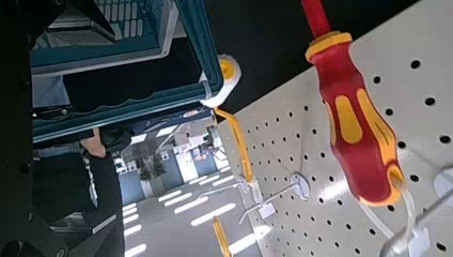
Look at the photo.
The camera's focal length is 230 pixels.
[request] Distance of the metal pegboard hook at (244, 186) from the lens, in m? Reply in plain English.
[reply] The metal pegboard hook at (244, 186) sits about 0.476 metres away.
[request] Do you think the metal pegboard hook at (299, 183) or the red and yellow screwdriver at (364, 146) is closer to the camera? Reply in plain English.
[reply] The red and yellow screwdriver, it seems.
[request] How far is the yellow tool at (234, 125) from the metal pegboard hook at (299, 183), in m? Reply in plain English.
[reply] Close to 0.119 metres.
